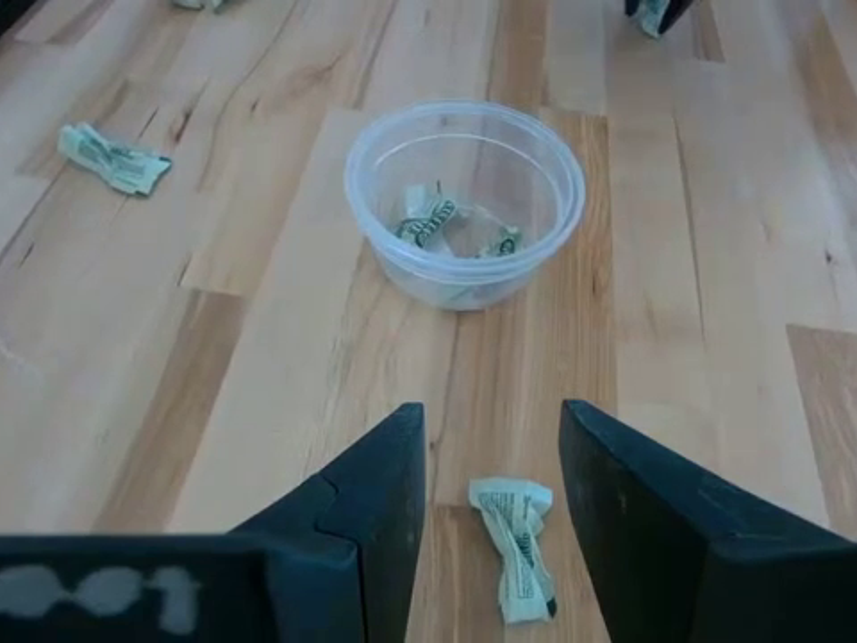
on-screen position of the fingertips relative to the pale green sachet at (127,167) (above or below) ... Below.
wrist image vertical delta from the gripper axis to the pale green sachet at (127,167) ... 3 cm up.
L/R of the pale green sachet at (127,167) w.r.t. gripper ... Left.
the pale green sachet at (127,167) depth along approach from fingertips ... 23 cm.
